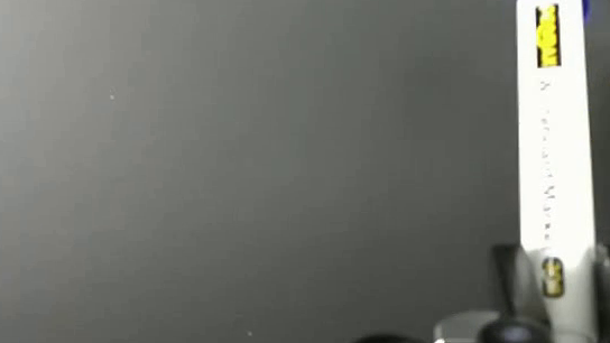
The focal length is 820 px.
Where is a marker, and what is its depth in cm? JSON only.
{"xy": [552, 5], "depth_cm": 19.6}
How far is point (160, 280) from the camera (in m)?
0.406
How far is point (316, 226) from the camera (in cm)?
40.1
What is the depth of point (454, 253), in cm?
40.2
